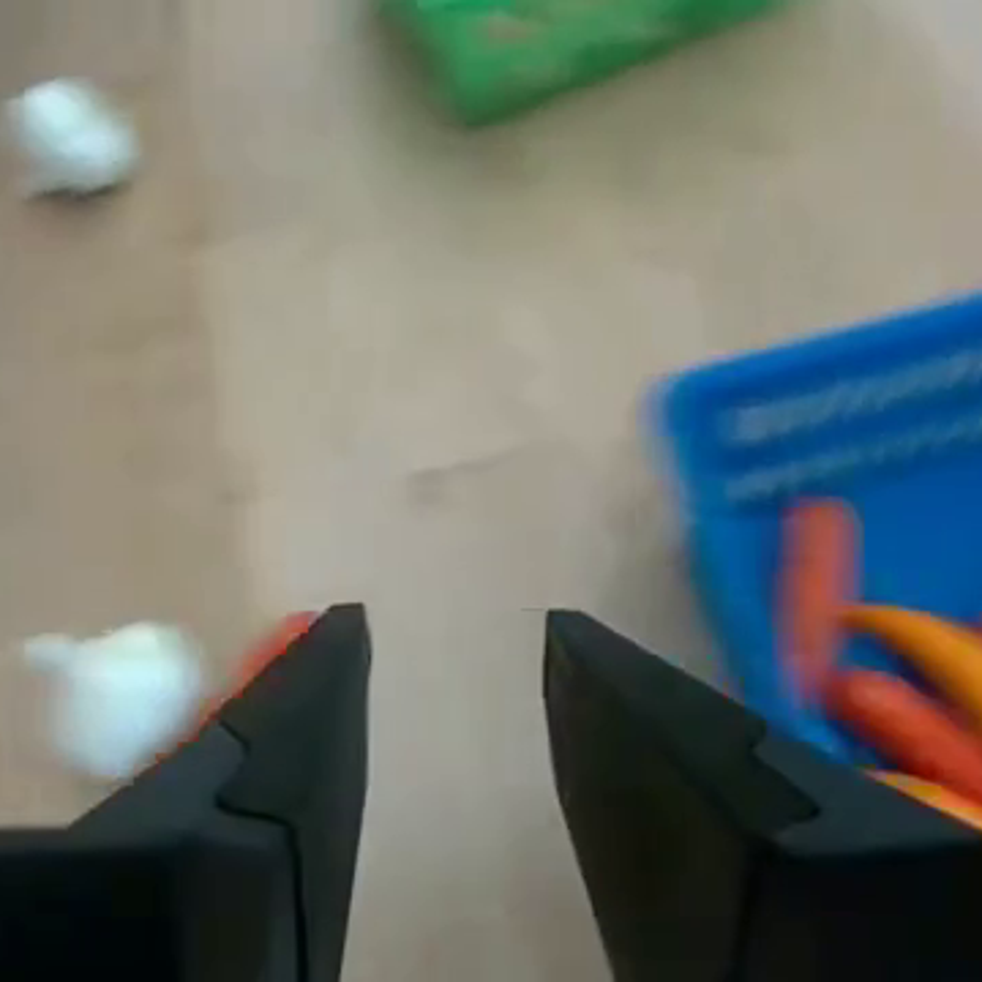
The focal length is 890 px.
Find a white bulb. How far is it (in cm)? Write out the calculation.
Location: (75, 137)
Edges: (52, 79), (92, 189)
Span in pixels = sqrt((92 - 52)**2 + (189 - 79)**2) = 117 px
Actual span ~ 3.5 cm
Depth = focal length * actual span / span in pixels = 890 * 3.5 / 117 = 26.6 cm
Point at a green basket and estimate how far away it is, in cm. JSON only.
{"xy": [511, 50], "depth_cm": 26.2}
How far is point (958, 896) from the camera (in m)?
0.043
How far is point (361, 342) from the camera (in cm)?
26.2
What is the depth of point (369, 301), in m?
0.267
